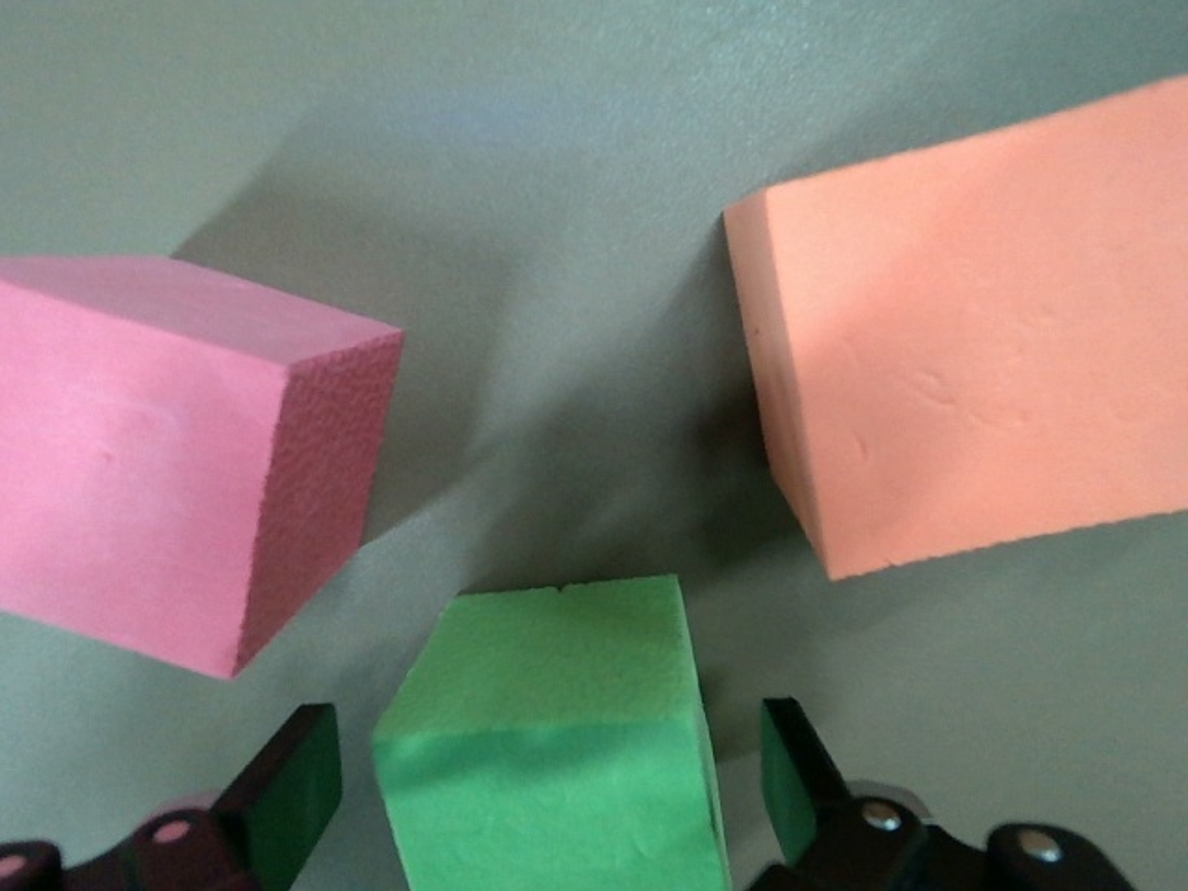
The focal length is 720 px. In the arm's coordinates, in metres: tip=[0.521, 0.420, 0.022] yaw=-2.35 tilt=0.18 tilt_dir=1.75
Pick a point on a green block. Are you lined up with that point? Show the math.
Green block: pixel (542, 741)
Going straight down, the gripper lands at: (551, 709)
Error right in the image ≈ 0.004 m
Error up in the image ≈ 0.017 m (measured in the arm's xy plane; from this camera angle, the point appears below the landing spot)
Image right, in the arm's axes = (cos(yaw), sin(yaw)) = (cos(-2.35), sin(-2.35)) = (-0.703, -0.711)
Image up, in the arm's axes = (-sin(yaw), cos(yaw)) = (0.711, -0.703)
Move = error right * image right + error up * image up = 0.004 * (-0.703, -0.711) + 0.017 * (0.711, -0.703) = (0.009, -0.015) m
Target = tip + move = (0.521, 0.420) + (0.009, -0.015) = (0.530, 0.405) m
Length of the move = sqrt(0.009^2 + (-0.015)^2) = 0.017 m
Lined up (within 0.02 m)? 0.017 < 0.02, so yes
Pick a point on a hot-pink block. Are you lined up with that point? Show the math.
Hot-pink block: pixel (192, 409)
Going straight down, the gripper lands at: (551, 709)
Error right in the image ≈ -0.050 m
Error up in the image ≈ 0.077 m
Image right, in the arm's axes = (cos(yaw), sin(yaw)) = (cos(-2.35), sin(-2.35)) = (-0.703, -0.711)
Image up, in the arm's axes = (-sin(yaw), cos(yaw)) = (0.711, -0.703)
Move = error right * image right + error up * image up = -0.050 * (-0.703, -0.711) + 0.077 * (0.711, -0.703) = (0.090, -0.019) m
Target = tip + move = (0.521, 0.420) + (0.090, -0.019) = (0.611, 0.401) m
Length of the move = sqrt(0.090^2 + (-0.019)^2) = 0.092 m
Lined up (within 0.02 m)? 0.092 >= 0.02, so no
